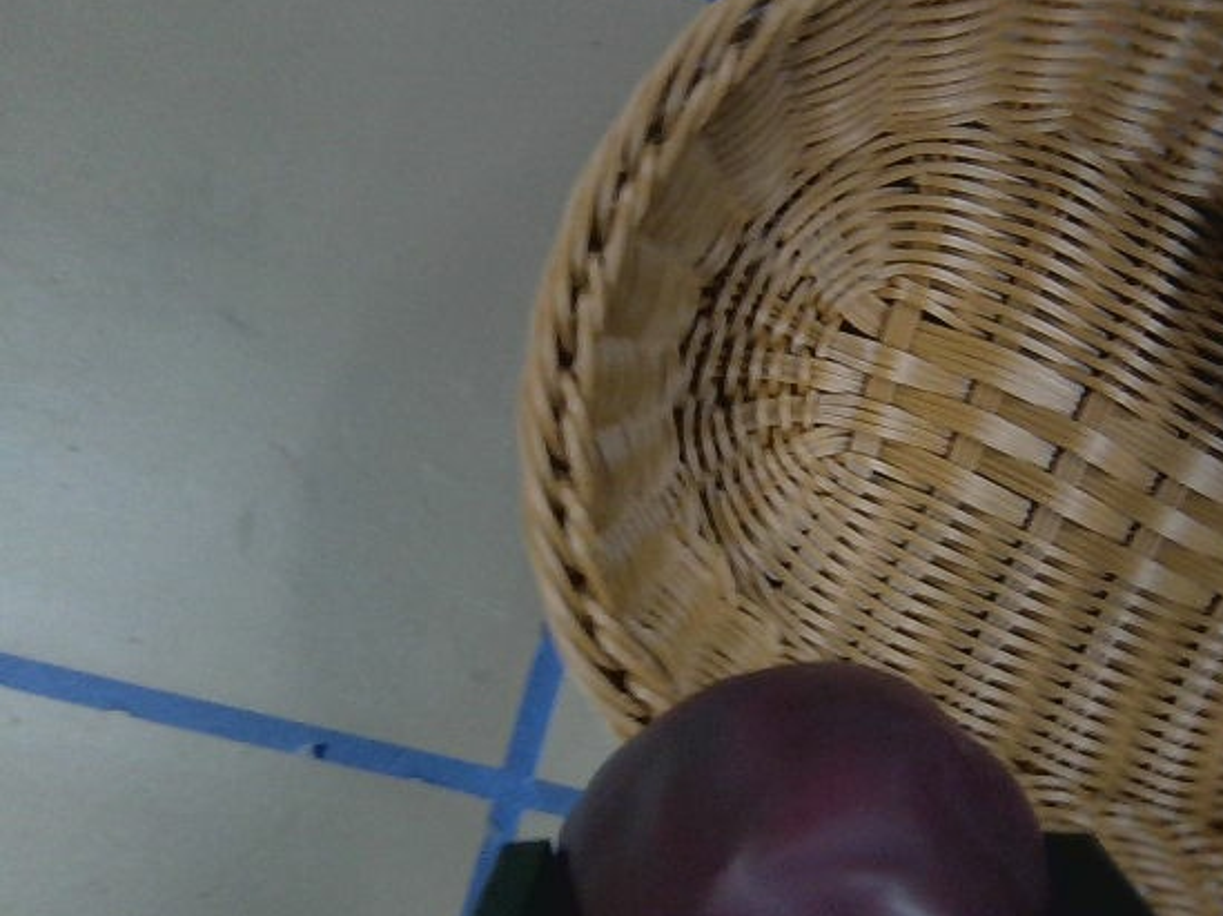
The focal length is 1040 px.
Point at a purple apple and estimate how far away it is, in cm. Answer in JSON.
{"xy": [800, 854], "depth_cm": 11.3}
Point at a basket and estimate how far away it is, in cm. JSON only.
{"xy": [936, 420], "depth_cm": 29.8}
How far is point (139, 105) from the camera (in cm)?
27.4
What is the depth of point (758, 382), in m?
0.291
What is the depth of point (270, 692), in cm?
30.2
